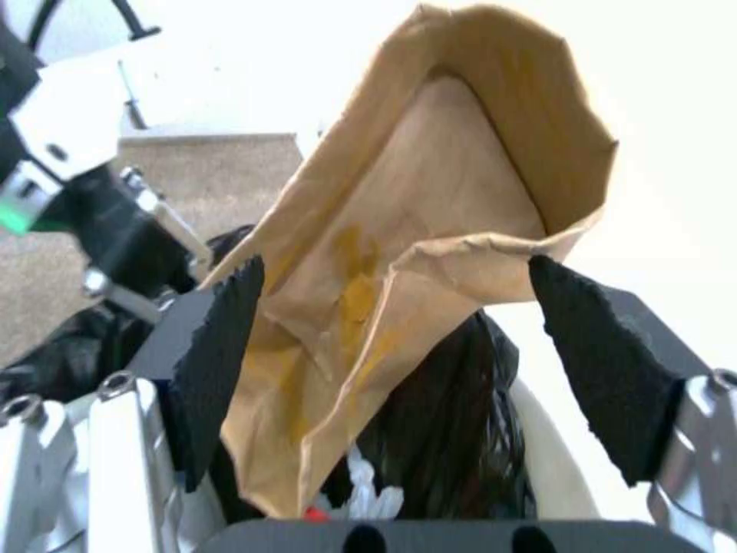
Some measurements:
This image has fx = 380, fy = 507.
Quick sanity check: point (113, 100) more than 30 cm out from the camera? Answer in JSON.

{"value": false}

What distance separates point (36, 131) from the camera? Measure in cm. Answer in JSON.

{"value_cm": 13.9}

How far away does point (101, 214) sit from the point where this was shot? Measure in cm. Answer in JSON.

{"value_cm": 15.2}

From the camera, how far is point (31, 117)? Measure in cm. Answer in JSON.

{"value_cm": 13.9}

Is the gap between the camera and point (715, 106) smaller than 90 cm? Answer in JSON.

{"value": true}

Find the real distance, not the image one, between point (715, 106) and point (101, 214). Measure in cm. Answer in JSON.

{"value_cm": 54.2}

